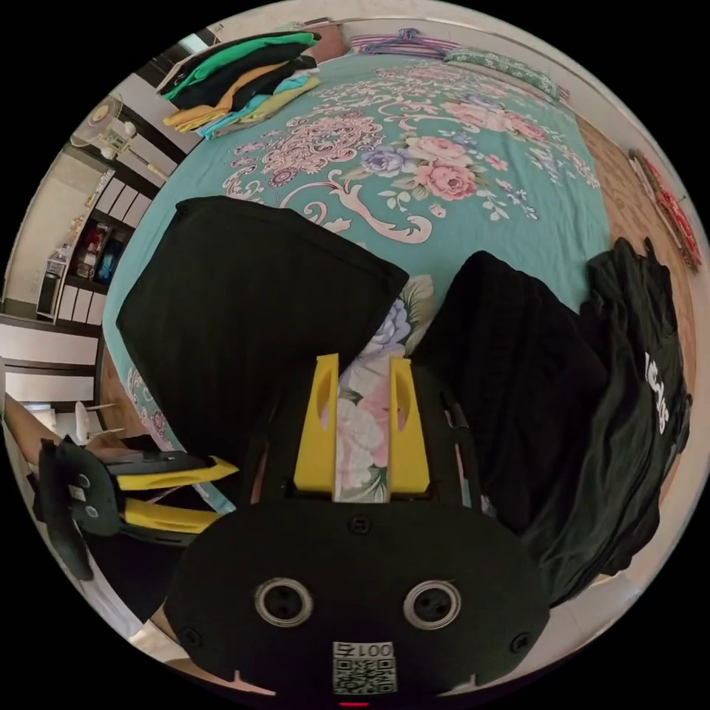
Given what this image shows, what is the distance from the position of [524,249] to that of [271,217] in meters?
0.377

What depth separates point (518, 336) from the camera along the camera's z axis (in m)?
0.153

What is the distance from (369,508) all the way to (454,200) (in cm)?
34.8

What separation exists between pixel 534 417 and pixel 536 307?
10.2 cm

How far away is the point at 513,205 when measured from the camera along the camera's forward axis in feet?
0.692

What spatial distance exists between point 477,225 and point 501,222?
0.046 meters

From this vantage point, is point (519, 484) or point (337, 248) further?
point (337, 248)

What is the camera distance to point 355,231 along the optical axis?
24.4 cm

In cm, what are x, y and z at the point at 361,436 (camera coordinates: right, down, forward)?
(0.4, 8.6, 22.8)

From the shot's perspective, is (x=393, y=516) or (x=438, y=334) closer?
(x=393, y=516)

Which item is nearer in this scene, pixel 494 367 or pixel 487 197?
pixel 494 367

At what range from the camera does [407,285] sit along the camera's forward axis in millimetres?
231

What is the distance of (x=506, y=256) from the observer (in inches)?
8.40

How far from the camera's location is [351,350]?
0.232 m

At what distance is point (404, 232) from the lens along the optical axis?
0.234 meters

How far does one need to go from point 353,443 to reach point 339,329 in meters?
0.131

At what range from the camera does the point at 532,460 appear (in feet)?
0.451

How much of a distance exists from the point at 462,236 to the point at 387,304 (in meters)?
0.143

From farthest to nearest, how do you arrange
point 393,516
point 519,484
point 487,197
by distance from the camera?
point 487,197
point 519,484
point 393,516

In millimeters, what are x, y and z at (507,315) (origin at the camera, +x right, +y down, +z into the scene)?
(135, -41, 156)

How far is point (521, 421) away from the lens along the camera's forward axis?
146 mm

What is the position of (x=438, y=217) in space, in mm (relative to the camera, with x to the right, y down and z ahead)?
(108, -192, 227)

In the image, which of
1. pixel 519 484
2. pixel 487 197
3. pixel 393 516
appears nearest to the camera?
pixel 393 516
